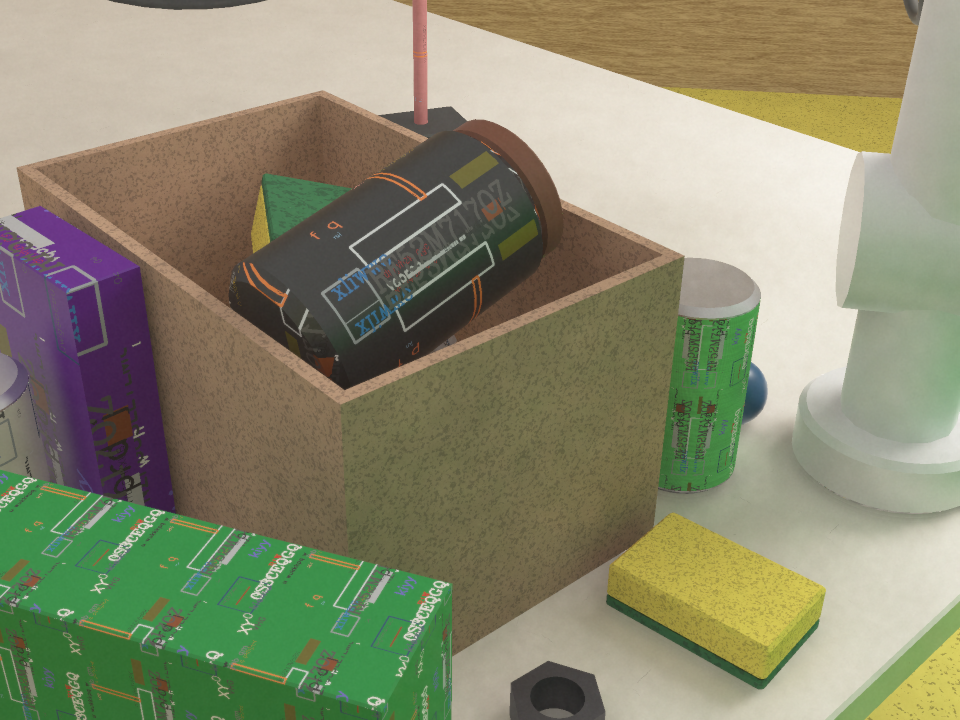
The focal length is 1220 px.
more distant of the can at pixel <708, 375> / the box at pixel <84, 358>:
the can
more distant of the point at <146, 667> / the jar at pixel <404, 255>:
the jar at pixel <404, 255>
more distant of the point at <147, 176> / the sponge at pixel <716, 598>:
the point at <147, 176>
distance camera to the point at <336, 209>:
0.539 m
